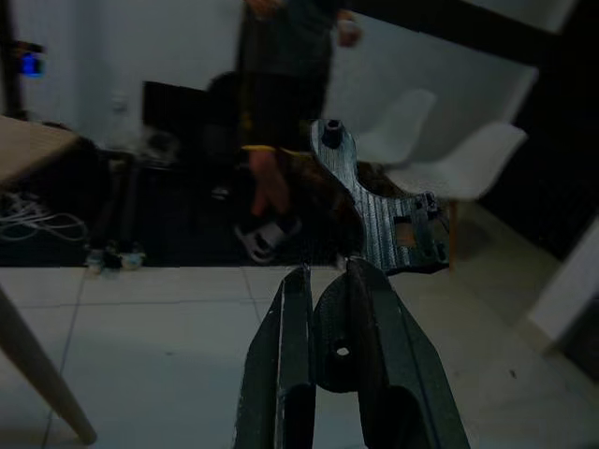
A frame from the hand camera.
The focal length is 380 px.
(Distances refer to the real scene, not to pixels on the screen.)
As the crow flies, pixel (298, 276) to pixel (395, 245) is 45 millimeters.
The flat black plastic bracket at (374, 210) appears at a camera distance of 134 millimeters.
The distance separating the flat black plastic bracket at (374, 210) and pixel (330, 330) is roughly 53 millimeters.
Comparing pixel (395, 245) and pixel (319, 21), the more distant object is pixel (319, 21).
